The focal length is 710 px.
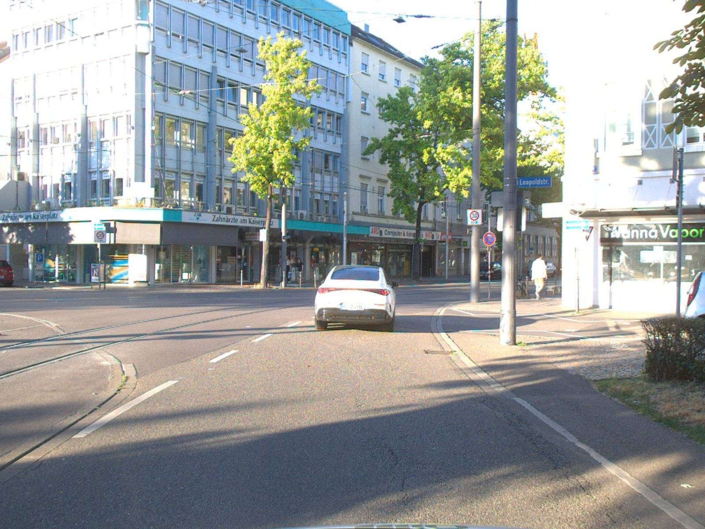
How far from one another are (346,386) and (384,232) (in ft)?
156

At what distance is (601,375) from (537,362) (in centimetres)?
159

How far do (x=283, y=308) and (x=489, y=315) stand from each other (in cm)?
669

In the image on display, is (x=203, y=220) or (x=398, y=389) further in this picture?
(x=203, y=220)

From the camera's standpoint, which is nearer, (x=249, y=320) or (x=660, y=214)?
(x=249, y=320)

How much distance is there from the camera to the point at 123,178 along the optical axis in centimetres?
4054

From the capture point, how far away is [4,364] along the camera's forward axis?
1048cm

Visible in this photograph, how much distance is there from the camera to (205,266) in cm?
4349

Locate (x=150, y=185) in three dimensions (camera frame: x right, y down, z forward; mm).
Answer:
(-11072, -4133, 39331)

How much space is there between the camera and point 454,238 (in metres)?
72.6

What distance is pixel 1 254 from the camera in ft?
159

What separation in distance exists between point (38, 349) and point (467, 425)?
8261 mm

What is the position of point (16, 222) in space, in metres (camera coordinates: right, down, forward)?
(-19.22, -2.28, 41.32)

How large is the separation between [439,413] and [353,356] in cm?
468

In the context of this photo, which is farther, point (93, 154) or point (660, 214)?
point (93, 154)

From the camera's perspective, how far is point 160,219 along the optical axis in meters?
37.1

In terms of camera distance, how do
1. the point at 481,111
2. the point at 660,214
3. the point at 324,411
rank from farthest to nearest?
the point at 481,111 > the point at 660,214 > the point at 324,411

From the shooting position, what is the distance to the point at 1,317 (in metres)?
18.5

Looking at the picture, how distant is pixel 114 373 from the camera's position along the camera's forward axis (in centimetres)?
968

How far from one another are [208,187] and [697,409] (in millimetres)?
38577

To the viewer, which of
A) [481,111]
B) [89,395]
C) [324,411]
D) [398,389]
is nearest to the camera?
[324,411]

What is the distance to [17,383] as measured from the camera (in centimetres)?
882

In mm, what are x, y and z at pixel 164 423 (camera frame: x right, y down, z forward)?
(-1758, 1416, 6706)
